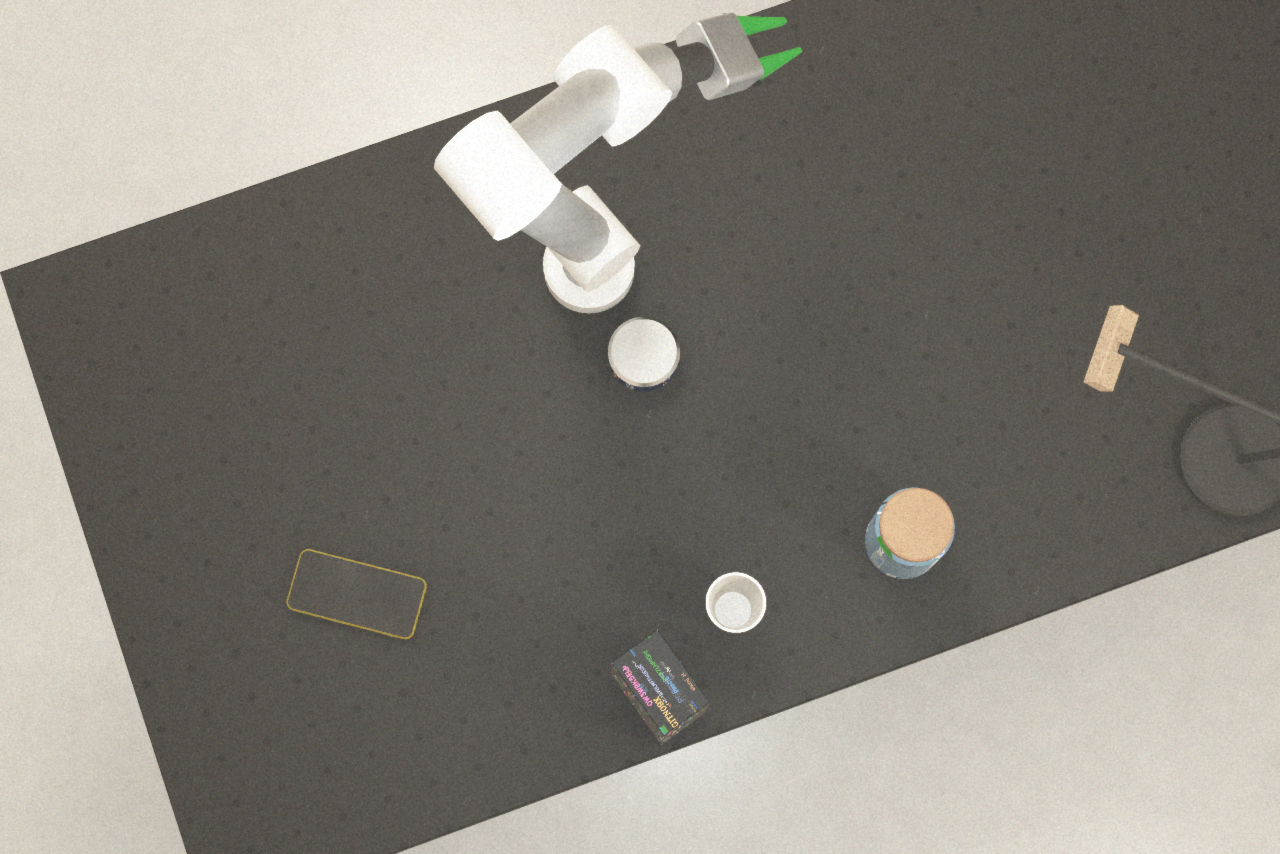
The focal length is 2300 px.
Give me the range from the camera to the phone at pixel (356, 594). 2.68 meters
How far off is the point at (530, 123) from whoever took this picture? 2.20 meters
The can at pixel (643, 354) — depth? 2.71 meters
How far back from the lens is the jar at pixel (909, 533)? 2.57 meters
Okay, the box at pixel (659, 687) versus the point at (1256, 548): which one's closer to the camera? the box at pixel (659, 687)
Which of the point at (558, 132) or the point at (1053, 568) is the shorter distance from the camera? the point at (558, 132)
